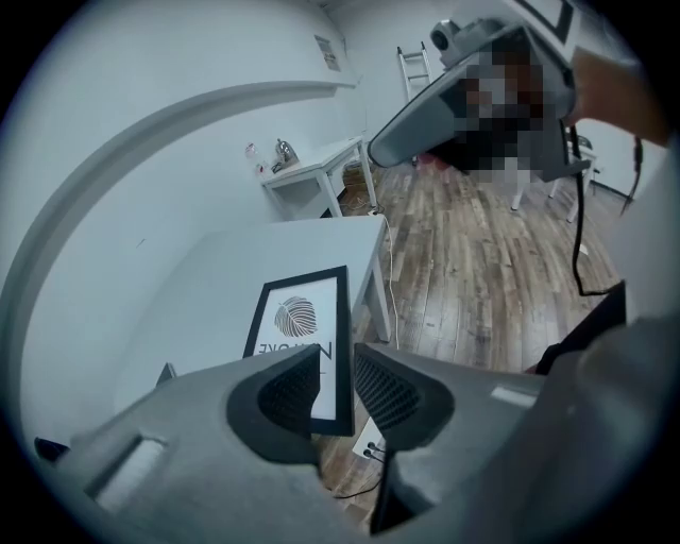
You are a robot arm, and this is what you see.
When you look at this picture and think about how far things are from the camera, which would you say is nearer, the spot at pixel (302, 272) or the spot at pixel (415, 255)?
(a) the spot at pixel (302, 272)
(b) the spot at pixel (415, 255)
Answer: (a) the spot at pixel (302, 272)
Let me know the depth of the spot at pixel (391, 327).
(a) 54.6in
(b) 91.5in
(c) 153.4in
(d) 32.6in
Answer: (d) 32.6in
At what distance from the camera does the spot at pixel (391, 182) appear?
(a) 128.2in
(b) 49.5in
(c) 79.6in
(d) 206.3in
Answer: (c) 79.6in
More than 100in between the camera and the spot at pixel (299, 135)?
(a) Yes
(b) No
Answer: (b) No
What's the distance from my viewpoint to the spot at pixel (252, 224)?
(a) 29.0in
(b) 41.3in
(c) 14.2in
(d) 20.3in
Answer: (b) 41.3in
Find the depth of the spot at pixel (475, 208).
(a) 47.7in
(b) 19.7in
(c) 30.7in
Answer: (a) 47.7in
